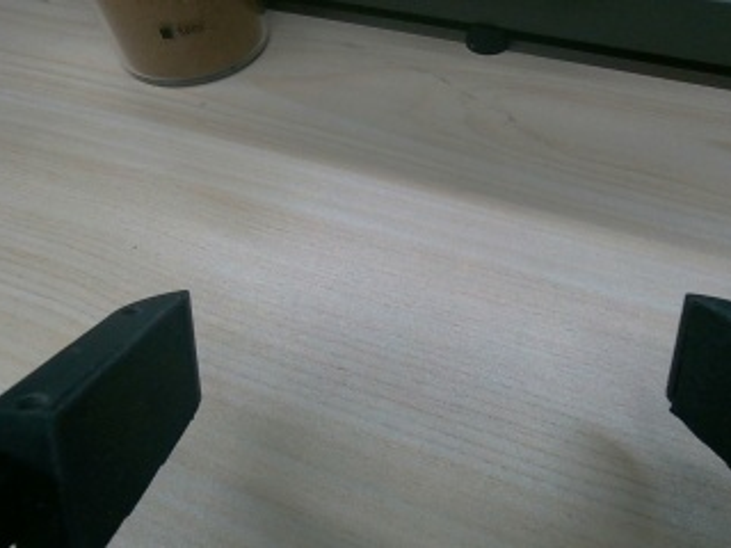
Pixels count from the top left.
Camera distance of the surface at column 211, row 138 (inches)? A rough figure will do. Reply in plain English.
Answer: The range from the camera to the surface at column 211, row 138 is 9 in.
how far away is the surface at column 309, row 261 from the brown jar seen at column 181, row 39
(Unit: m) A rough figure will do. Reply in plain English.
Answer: The brown jar seen at column 181, row 39 and the surface at column 309, row 261 are 0.13 m apart.
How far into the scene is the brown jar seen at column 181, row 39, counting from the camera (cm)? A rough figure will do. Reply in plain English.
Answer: In this image, the depth of the brown jar seen at column 181, row 39 is roughly 23 cm.
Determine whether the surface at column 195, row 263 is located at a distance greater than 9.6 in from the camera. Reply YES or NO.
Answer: NO.
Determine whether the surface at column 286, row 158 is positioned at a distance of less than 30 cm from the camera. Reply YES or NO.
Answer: YES.
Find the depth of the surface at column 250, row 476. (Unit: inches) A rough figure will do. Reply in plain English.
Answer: The surface at column 250, row 476 appears at a camera distance of 5 in.
